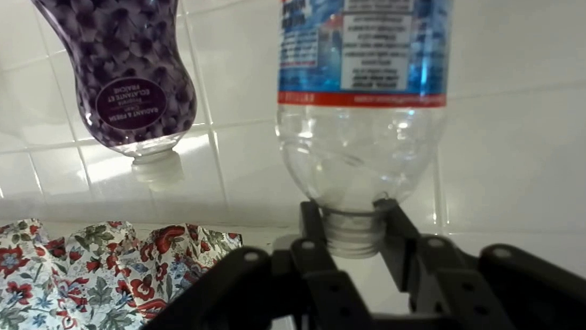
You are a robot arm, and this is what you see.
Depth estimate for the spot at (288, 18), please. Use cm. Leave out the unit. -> 14.2
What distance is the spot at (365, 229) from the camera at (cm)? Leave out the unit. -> 15.4
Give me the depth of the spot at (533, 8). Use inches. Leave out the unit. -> 10.5
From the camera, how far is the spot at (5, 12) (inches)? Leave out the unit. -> 19.4
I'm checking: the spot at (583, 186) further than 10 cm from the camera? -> yep
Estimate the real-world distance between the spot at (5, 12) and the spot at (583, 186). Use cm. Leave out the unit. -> 64.3
